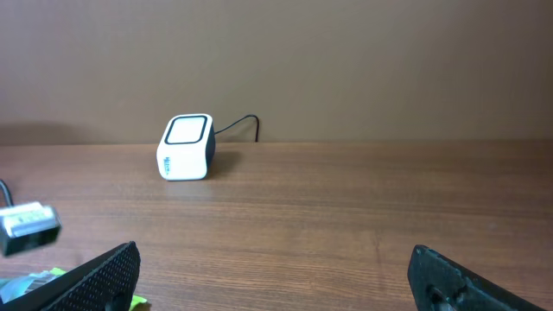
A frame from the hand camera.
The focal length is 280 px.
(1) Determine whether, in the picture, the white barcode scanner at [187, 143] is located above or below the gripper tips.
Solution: above
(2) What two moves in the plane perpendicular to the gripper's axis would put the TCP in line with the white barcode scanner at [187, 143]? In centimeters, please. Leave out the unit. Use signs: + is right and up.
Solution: -16, -12
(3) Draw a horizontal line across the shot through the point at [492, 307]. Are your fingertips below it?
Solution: no
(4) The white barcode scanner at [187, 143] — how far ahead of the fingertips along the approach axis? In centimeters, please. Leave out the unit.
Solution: 39
